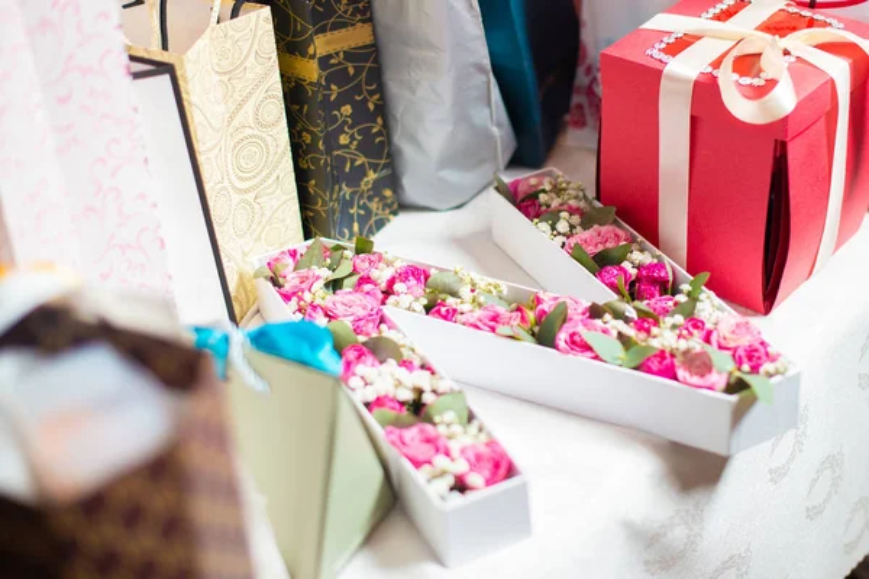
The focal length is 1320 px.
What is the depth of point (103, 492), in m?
0.672
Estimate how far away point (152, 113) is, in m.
1.024
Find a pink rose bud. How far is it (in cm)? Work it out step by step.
Pixel: (417, 443)
Opposite edges: (385, 434), (448, 450)
Apparent size = √((448 − 385)² + (450 − 434)²) = 65 px
True size ≈ 4.5 cm
Depth = focal length × true size ÷ apparent size = 1320 × 4.5 ÷ 65 = 91.4 cm
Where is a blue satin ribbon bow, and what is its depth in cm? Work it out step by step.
Pixel: (271, 343)
Opposite edges: (196, 346), (339, 355)
Apparent size = √((339 − 196)² + (355 − 346)²) = 143 px
True size ≈ 9.5 cm
Depth = focal length × true size ÷ apparent size = 1320 × 9.5 ÷ 143 = 87.7 cm
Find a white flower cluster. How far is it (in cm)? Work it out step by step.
Pixel: (397, 384)
Opposite edges: (348, 379), (454, 387)
Apparent size = √((454 − 348)² + (387 − 379)²) = 106 px
True size ≈ 7.8 cm
Depth = focal length × true size ÷ apparent size = 1320 × 7.8 ÷ 106 = 97.1 cm
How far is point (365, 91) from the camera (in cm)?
122.9
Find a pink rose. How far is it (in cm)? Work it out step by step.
Pixel: (494, 319)
Opposite edges: (458, 319), (527, 317)
Apparent size = √((527 − 458)² + (319 − 317)²) = 69 px
True size ≈ 5.5 cm
Depth = focal length × true size ÷ apparent size = 1320 × 5.5 ÷ 69 = 105.2 cm
